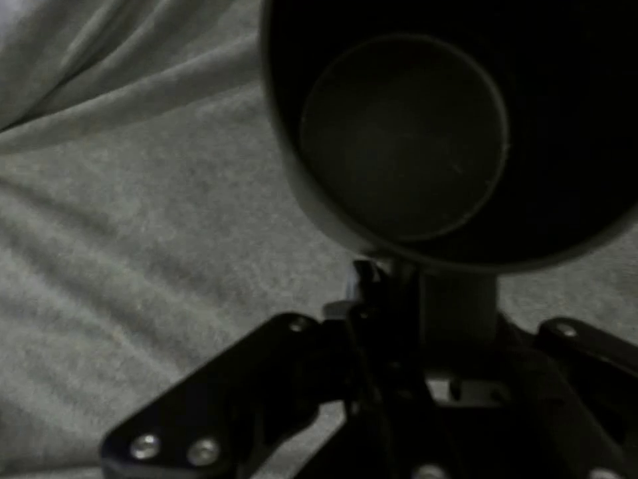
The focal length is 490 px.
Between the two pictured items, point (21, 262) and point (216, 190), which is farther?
point (21, 262)

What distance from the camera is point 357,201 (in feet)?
0.56

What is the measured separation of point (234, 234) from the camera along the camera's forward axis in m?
0.29

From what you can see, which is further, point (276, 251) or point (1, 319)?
point (1, 319)

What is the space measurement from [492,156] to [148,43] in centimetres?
21.1

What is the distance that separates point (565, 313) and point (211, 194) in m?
0.21

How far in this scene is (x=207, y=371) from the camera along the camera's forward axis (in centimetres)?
10.1

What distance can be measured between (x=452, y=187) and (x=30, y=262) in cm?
28.0

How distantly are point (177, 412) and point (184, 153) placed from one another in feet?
0.74

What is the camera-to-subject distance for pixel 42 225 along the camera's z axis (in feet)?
1.02

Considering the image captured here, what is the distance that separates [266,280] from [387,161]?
147 mm

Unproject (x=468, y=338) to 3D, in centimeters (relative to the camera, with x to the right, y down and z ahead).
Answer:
(3.6, 2.4, 11.9)

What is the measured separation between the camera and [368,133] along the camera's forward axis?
0.553 feet

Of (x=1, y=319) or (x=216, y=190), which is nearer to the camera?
(x=216, y=190)

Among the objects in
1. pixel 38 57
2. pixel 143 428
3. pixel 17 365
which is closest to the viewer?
pixel 143 428

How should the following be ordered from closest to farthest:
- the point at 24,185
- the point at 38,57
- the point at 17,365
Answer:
the point at 38,57
the point at 24,185
the point at 17,365

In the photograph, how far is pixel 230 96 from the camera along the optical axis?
28.0cm

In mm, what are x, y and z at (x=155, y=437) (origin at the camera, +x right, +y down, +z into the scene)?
(-28, 34, 83)

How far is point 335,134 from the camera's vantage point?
16.9 centimetres

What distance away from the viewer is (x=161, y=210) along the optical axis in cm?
29.8

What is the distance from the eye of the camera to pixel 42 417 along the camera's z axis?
0.34 metres

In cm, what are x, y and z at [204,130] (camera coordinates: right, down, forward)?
(-6.7, -6.4, 28.6)

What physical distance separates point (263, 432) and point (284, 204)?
193mm
